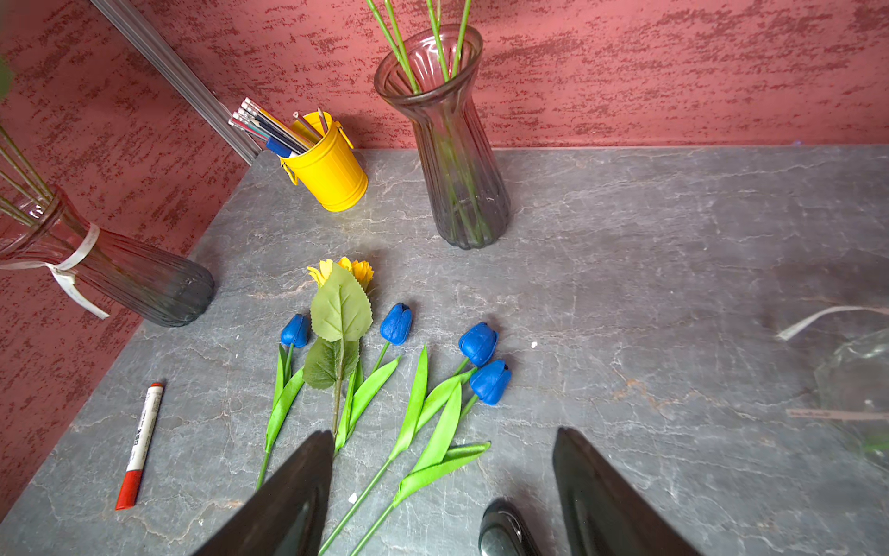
Question: Which way is the blue tulip located at <396, 325>, left or right of the gripper jaws?
Answer: left

Question: L/R offset to the stem located at <390, 460> from the tips?
Answer: left 51 millimeters

Question: How much reach is still needed along the approach axis to get level with the blue tulip located at <396, 325>?
Answer: approx. 239 millimeters

Question: Forward gap along the gripper's axis between gripper tips and the stem located at <390, 460>?
Answer: approx. 143 millimeters

Question: The stem located at <390, 460> - up or down from the tool axis in the wrist image?
Answer: down

